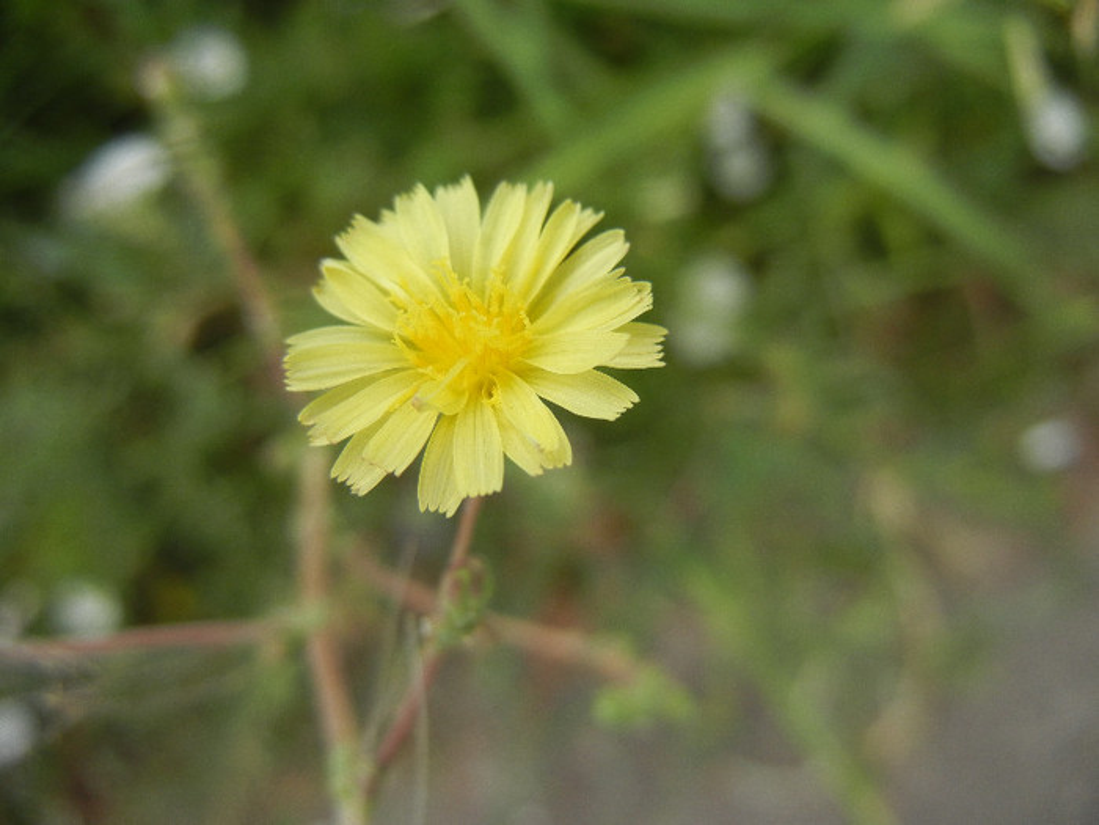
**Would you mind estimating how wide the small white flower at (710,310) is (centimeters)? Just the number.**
0.7

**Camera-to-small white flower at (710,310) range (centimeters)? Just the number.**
12.5

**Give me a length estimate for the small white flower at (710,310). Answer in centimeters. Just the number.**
1.1

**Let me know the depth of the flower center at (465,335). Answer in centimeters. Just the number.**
7.0

